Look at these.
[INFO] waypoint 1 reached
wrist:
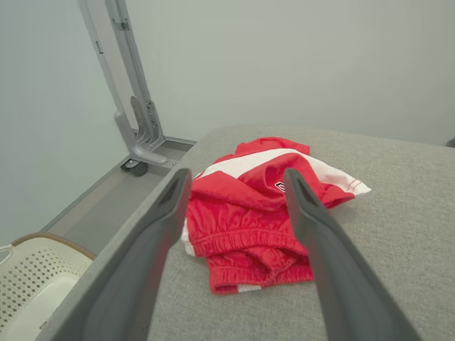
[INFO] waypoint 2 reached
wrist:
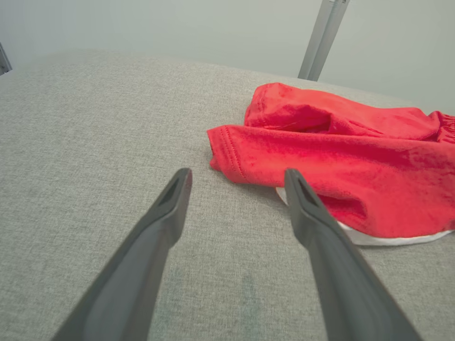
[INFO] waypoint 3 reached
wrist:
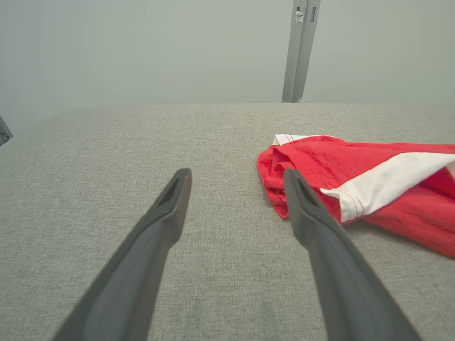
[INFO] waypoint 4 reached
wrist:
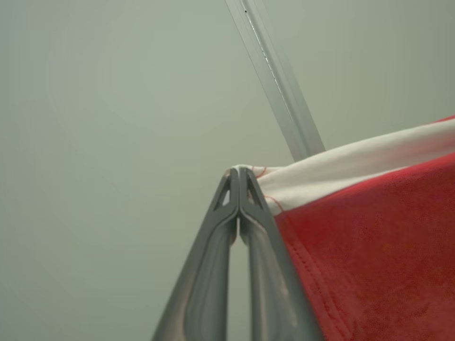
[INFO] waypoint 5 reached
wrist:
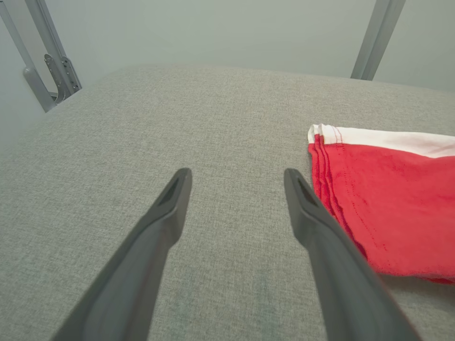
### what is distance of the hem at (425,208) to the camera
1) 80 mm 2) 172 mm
2

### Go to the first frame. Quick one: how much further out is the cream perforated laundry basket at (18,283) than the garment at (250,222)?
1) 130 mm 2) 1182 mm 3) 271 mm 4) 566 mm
3

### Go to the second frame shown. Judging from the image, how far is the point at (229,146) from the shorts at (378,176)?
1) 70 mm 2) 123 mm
2

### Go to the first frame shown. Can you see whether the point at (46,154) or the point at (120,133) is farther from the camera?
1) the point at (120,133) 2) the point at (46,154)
1

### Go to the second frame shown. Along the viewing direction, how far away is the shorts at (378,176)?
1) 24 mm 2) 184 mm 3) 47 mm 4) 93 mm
2

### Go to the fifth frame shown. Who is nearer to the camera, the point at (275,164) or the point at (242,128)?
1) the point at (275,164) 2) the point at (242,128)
1

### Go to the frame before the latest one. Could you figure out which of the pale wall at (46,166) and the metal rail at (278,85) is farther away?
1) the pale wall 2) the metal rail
2

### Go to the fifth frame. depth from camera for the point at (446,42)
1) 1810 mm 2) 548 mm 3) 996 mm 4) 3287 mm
2

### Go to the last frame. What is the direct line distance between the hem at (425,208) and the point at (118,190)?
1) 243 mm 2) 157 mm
1

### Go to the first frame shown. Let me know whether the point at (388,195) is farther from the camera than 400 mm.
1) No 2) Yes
1

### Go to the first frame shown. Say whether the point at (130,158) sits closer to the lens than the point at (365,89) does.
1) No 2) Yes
1

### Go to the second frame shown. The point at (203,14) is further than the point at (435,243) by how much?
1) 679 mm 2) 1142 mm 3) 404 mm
3

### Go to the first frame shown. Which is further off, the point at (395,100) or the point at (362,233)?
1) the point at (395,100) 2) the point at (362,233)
1

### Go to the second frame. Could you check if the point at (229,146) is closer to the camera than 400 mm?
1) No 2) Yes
2

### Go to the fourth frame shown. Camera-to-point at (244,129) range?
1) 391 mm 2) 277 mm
1

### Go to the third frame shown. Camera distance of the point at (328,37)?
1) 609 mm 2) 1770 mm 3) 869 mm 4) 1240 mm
1

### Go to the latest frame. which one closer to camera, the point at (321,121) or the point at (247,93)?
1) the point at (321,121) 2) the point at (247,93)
1

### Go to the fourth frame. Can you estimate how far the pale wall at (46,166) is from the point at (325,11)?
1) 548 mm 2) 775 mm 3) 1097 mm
1

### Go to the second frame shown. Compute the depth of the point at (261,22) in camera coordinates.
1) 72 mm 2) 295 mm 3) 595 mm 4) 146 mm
3

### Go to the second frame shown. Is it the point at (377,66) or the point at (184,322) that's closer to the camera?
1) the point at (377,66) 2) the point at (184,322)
2

